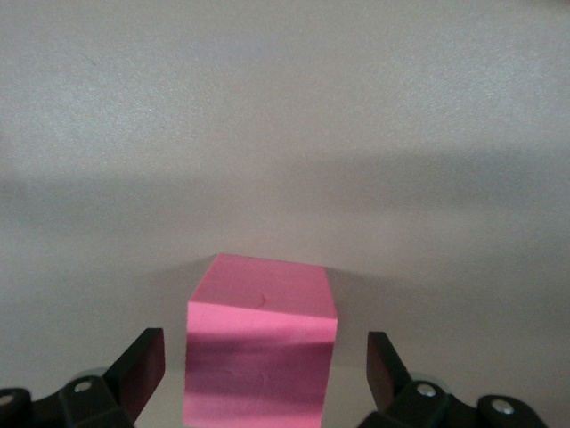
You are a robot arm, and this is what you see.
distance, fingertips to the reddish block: 4 cm
